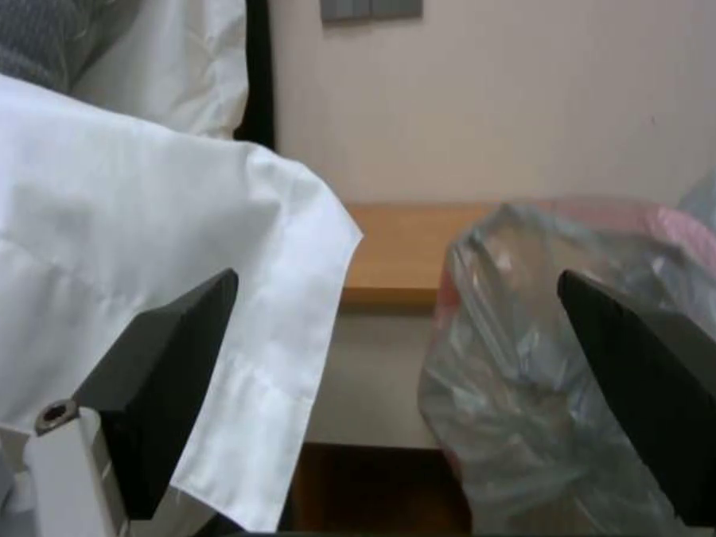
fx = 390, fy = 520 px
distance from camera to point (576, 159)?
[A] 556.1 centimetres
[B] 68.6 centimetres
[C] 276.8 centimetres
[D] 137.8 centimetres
B
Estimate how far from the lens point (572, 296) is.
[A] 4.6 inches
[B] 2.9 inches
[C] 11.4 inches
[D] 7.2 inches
A
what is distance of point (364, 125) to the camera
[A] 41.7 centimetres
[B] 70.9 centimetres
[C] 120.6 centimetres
B
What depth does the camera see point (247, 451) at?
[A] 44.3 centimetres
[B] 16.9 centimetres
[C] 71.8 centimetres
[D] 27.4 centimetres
B
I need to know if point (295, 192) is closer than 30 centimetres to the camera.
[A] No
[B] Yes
B
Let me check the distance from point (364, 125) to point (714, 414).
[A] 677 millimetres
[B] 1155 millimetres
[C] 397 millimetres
A
